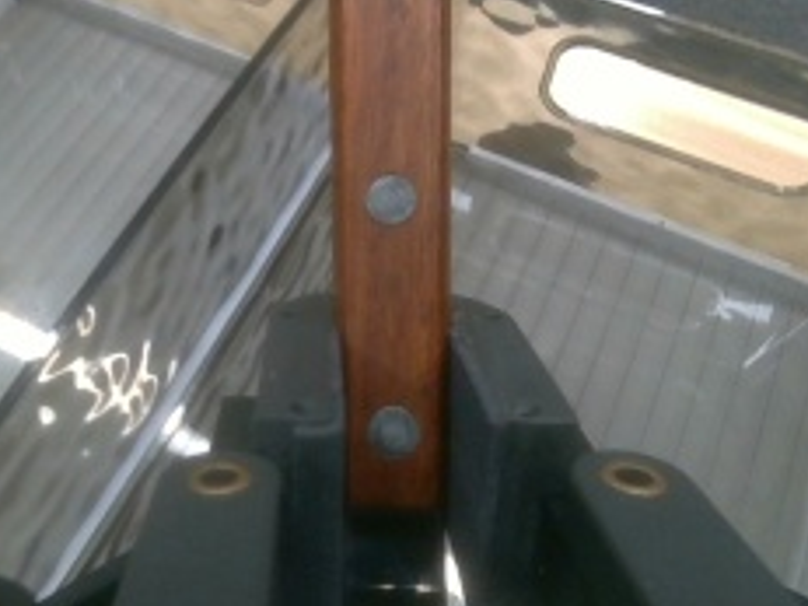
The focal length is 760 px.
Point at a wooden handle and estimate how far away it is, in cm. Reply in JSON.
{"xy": [386, 75], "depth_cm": 8.0}
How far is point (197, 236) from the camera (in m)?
0.205
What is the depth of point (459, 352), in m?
0.086
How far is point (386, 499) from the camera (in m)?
0.088
